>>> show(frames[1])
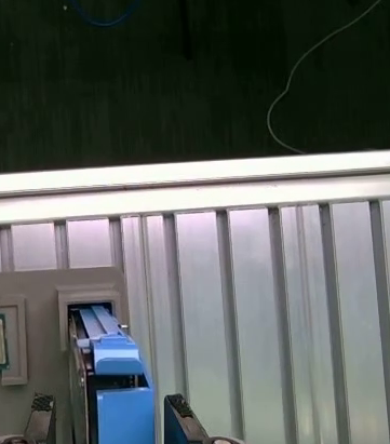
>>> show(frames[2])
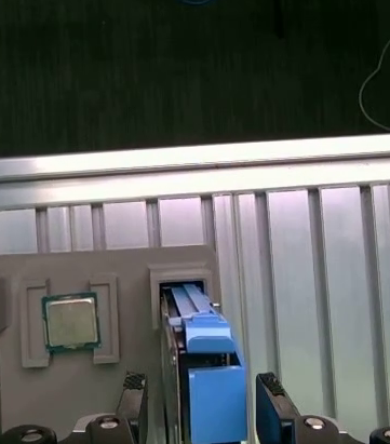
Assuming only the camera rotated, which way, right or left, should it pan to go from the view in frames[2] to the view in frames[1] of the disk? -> right
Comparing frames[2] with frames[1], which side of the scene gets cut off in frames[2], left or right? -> right
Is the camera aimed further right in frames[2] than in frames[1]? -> no
